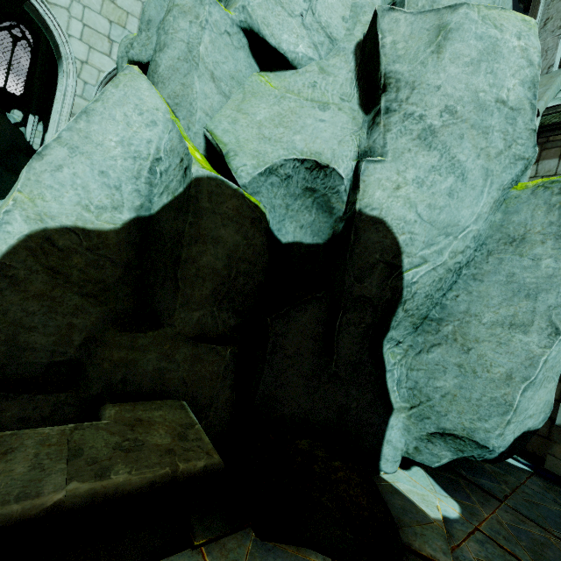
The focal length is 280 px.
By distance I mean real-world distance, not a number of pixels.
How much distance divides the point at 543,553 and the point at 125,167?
587cm

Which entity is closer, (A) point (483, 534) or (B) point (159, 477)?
(B) point (159, 477)

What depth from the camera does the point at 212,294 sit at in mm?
2918

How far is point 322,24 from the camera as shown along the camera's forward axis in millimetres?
3596

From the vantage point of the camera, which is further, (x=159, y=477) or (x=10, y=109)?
(x=10, y=109)

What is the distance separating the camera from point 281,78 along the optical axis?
3.61 metres

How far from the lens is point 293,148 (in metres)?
3.29

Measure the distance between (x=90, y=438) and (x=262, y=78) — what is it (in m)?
4.18

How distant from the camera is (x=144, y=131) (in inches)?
116

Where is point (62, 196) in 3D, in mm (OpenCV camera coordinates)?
(-2055, -790, 2646)

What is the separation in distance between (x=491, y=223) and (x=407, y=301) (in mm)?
1390

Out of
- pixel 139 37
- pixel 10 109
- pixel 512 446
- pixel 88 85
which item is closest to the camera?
pixel 512 446

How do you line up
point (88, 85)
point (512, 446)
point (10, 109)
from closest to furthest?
1. point (512, 446)
2. point (88, 85)
3. point (10, 109)

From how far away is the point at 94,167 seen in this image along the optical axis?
276cm

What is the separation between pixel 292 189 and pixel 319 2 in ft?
8.11

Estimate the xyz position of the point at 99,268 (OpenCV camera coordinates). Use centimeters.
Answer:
(-179, -12, 277)

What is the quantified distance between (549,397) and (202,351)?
392cm

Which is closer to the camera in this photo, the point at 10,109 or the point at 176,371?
the point at 176,371

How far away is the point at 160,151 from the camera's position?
3.02m

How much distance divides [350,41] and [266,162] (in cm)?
212

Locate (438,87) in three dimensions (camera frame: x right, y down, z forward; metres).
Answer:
(1.71, -2.08, 3.03)

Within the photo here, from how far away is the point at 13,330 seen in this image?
236 centimetres

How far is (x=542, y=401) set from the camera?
10.3 ft
